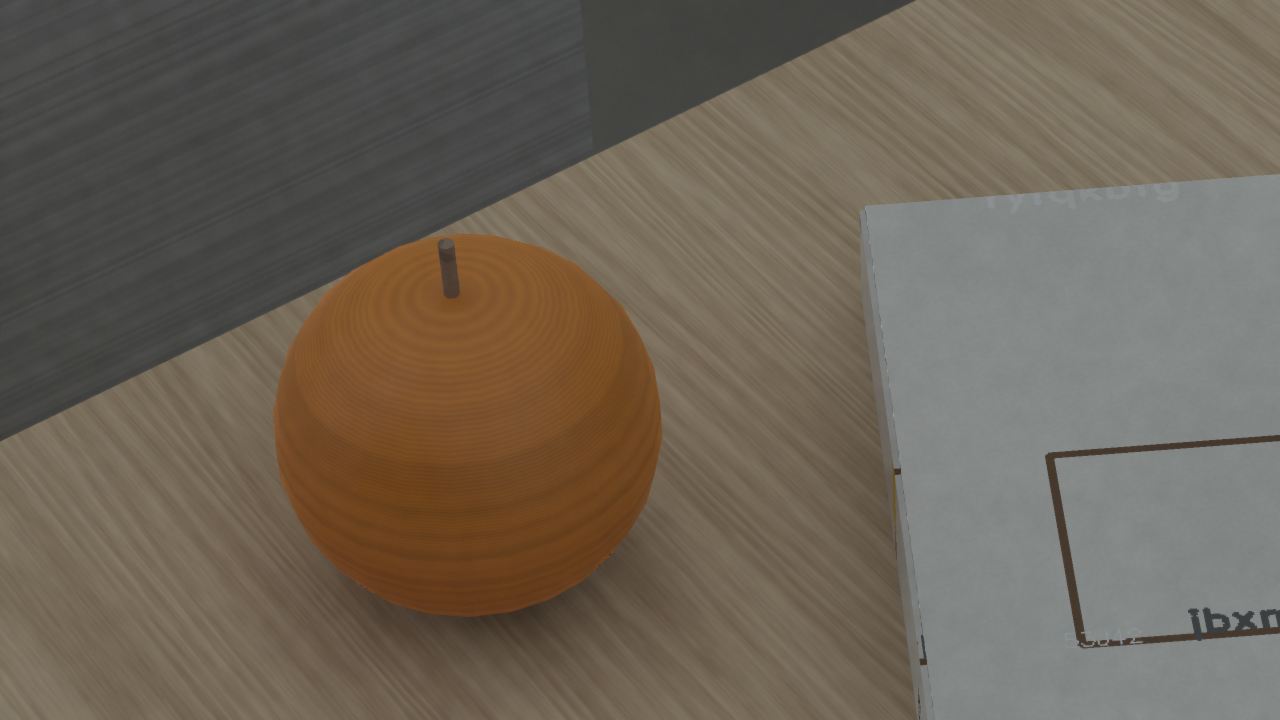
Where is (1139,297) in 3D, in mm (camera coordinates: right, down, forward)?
(81, -10, 660)

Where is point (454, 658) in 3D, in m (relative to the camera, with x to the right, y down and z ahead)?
(-0.029, 0.047, 0.639)

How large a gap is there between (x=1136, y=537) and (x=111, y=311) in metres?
0.52

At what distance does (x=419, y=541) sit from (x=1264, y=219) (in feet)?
0.52

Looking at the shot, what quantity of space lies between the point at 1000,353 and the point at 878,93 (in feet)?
0.31

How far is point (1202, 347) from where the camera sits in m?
0.65

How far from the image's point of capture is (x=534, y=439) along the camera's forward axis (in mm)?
609

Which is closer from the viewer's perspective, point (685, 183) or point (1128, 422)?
point (1128, 422)

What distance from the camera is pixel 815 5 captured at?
2.08 meters

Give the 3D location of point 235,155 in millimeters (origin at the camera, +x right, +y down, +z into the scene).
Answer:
(-108, -55, 1081)

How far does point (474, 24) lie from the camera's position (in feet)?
3.63

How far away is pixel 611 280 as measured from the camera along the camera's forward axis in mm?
701

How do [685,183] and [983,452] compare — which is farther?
[685,183]

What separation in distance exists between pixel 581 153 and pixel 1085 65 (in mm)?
434

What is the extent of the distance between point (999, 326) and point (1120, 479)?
0.130 feet

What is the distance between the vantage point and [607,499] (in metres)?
0.62

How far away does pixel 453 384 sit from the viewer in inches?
23.95

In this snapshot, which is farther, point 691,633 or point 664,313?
point 664,313

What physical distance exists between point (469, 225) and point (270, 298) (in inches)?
16.21

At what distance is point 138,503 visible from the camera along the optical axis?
0.67 meters

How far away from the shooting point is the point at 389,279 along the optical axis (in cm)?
62.3
